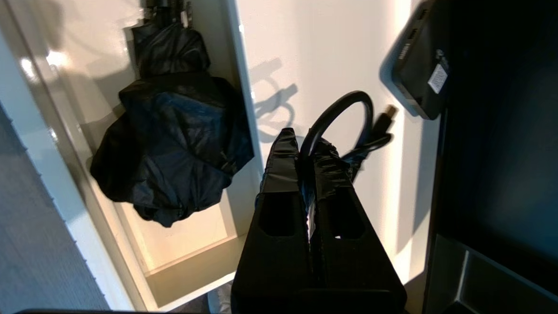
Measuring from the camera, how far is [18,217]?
56.9 cm

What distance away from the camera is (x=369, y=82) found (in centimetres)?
35.7

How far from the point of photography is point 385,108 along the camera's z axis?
385 millimetres

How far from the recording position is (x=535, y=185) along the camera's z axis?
18.12 inches

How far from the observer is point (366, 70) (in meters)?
0.348

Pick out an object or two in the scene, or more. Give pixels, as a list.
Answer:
- black cable (328, 116)

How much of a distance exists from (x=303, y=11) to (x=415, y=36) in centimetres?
14.2

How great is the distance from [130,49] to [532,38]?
50.8 cm

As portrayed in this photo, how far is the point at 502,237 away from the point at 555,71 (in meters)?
0.276

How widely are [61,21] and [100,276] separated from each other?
24.6 centimetres

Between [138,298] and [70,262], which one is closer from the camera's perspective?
[138,298]

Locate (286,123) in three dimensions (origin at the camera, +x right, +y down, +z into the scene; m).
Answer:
(0.007, -0.034, 0.314)

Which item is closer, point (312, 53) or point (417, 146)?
point (312, 53)

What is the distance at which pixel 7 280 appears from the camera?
0.590m

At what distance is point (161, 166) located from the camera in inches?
12.07

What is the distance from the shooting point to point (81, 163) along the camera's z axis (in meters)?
0.283

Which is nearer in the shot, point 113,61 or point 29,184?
point 113,61

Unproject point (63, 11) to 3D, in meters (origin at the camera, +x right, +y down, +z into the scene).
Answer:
(-0.209, -0.141, 0.290)
